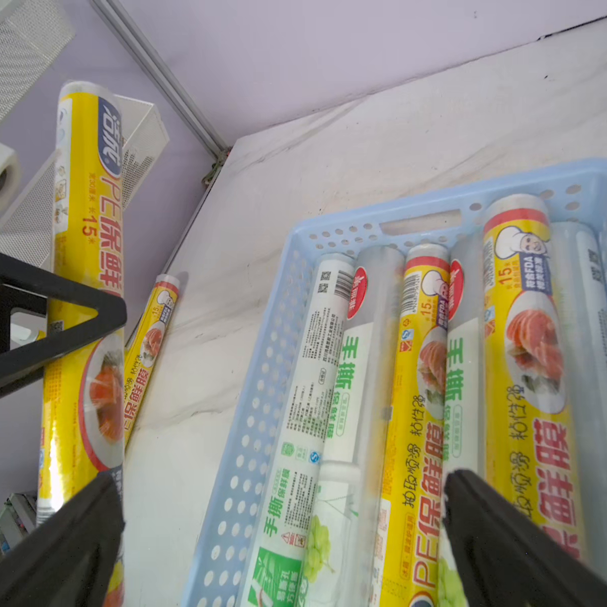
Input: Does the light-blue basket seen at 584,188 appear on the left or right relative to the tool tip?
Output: right
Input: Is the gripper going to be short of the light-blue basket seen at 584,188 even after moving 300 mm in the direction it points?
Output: no
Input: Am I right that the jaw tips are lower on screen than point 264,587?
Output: no
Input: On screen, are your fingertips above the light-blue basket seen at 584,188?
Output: no
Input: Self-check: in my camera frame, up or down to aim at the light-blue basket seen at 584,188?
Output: up
